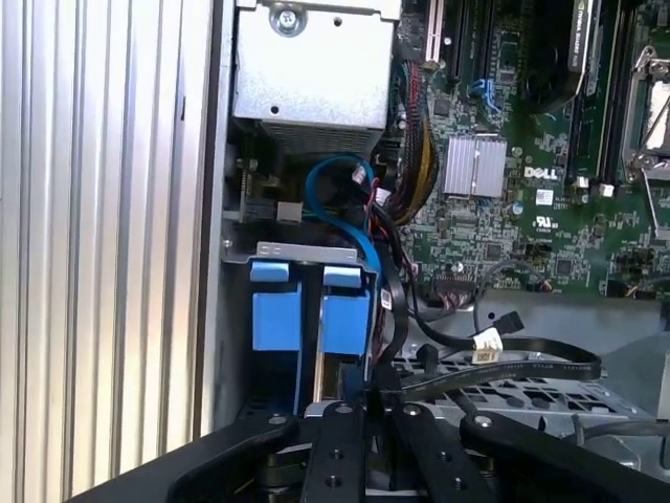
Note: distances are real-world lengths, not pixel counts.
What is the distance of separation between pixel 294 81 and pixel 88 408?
0.327 m

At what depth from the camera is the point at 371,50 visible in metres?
0.165

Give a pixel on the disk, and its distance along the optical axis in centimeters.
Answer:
(347, 319), 18.4 centimeters

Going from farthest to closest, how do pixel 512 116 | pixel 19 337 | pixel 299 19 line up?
pixel 19 337 > pixel 512 116 > pixel 299 19

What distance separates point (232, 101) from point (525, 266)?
25.4 centimetres

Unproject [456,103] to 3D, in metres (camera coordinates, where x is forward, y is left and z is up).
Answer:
(0.307, -0.090, 0.114)

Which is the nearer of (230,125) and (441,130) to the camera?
(230,125)

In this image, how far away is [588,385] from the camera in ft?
0.984

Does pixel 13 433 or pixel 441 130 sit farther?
pixel 13 433

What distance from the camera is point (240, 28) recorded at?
0.163 metres

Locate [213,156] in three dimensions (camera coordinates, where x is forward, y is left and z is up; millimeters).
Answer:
(164, 49, 39)

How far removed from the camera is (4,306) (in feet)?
1.095

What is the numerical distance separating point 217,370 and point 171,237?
0.592ft

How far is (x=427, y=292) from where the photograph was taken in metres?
0.321

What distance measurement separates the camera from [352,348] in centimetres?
18.6

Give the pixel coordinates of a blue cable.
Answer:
(311,190)

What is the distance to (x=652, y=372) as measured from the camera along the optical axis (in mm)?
256

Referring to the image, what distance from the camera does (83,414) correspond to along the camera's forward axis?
13.52 inches

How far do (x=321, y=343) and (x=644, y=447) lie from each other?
0.221 meters

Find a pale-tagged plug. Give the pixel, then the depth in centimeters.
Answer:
(492,341), 29.9 centimeters
